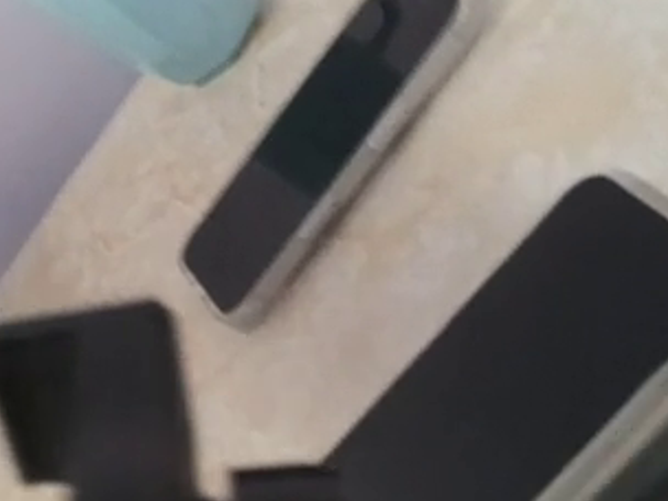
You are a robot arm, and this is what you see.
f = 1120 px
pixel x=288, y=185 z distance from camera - 16.8 inches
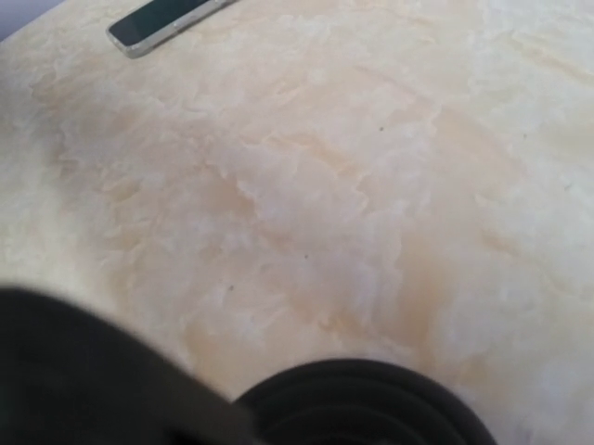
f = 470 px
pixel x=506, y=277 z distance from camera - 7.1 inches
